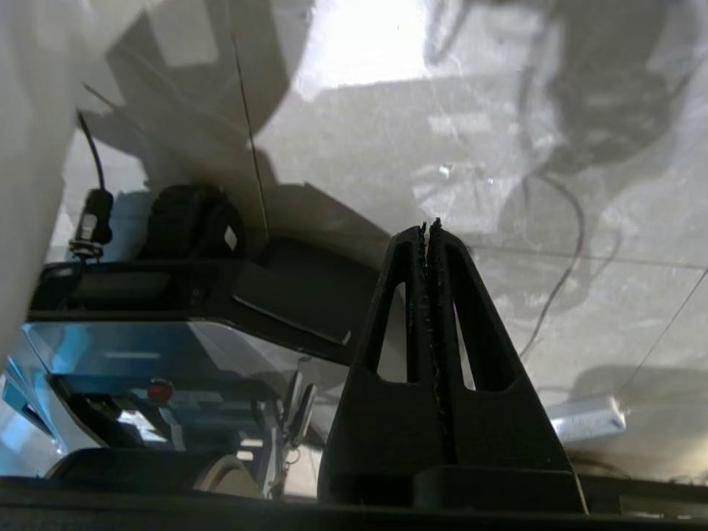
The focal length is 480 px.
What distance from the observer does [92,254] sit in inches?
20.12

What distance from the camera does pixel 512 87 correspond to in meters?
0.473

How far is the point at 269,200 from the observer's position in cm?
62.9

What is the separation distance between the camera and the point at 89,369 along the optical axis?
0.525 m

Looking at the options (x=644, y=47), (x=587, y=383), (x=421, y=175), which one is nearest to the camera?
(x=644, y=47)

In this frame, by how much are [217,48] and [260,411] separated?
0.407 m

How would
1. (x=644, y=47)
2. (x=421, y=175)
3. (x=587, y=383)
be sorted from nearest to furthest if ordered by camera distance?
(x=644, y=47) → (x=421, y=175) → (x=587, y=383)

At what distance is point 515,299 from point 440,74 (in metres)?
0.324

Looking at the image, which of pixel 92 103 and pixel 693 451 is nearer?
pixel 92 103

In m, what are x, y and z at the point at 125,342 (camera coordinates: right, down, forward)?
(-0.228, 0.077, 0.477)

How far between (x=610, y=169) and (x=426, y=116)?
0.697ft

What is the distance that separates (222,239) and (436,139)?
0.284m

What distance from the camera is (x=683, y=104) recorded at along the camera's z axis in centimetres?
44.9

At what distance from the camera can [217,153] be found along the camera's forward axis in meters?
0.604

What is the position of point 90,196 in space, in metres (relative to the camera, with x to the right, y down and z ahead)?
(-0.294, -0.077, 0.536)

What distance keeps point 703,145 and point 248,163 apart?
51.6cm

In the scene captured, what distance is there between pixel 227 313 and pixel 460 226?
1.016 feet

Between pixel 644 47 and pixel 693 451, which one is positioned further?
pixel 693 451

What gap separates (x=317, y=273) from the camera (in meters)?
0.616

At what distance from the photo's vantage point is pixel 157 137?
604mm

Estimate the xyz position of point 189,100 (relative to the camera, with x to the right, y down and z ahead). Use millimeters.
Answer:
(-194, -193, 561)

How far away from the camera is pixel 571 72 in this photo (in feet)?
1.481
